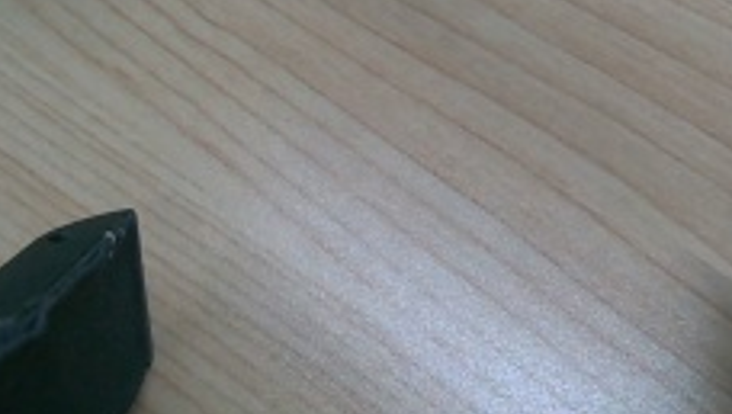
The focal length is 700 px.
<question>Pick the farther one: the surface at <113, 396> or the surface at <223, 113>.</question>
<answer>the surface at <223, 113></answer>
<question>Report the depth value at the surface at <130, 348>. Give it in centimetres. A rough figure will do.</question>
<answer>approximately 8 cm</answer>
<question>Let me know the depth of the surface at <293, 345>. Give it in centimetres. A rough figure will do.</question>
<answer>approximately 10 cm</answer>
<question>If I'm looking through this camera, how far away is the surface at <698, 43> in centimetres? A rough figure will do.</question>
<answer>approximately 12 cm</answer>
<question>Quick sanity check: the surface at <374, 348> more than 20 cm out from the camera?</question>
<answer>no</answer>
